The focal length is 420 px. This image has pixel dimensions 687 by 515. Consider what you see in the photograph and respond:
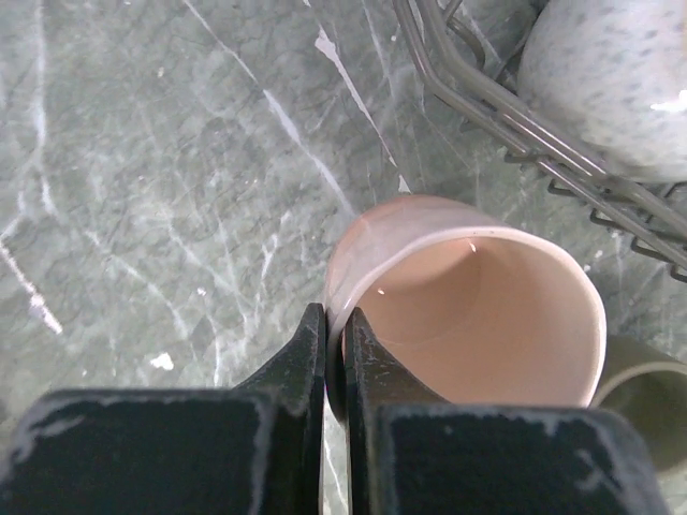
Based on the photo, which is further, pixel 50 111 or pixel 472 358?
pixel 50 111

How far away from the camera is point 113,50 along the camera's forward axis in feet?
0.723

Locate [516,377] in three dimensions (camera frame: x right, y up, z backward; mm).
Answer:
(68, -45, -163)

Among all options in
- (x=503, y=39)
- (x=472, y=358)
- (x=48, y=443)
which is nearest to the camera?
(x=48, y=443)

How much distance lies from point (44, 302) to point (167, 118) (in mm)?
136

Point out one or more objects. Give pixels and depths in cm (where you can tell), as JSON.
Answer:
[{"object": "peach mug", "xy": [472, 323], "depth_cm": 20.0}, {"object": "dish rack", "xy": [506, 108]}, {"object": "marble-patterned table", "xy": [150, 193], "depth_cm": 23.7}]

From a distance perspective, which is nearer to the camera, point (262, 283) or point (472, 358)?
point (472, 358)

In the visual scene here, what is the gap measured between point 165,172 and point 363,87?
11.8 cm

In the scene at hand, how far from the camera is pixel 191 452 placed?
0.033 meters

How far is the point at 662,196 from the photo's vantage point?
22.6 cm

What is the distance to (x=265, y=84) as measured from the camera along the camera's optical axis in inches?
8.76

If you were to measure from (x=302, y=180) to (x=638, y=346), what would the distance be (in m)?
0.204

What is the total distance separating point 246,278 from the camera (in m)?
0.246

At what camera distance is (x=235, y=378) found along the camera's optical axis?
26.1cm

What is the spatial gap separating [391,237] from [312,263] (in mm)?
120

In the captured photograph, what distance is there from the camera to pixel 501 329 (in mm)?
181

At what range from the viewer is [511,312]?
176 millimetres

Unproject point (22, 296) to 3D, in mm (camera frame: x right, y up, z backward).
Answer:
(-194, -22, -252)
